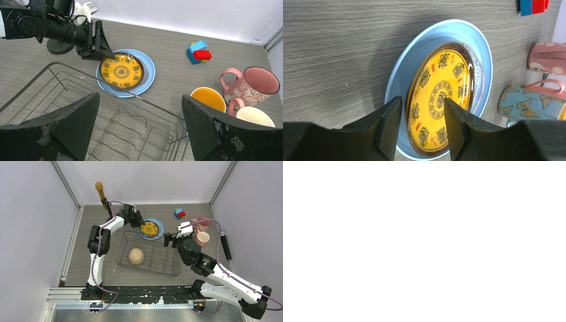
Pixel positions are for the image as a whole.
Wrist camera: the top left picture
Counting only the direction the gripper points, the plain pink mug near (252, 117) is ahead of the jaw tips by 6.7 cm.
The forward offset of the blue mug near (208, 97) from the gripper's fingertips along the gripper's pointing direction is 12.0 cm.
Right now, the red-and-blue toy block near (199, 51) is 44.7 cm from the gripper tips.
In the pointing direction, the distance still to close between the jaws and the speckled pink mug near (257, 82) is 16.4 cm.
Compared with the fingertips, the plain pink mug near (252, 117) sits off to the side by 26.3 cm right.
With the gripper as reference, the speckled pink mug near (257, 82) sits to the right.
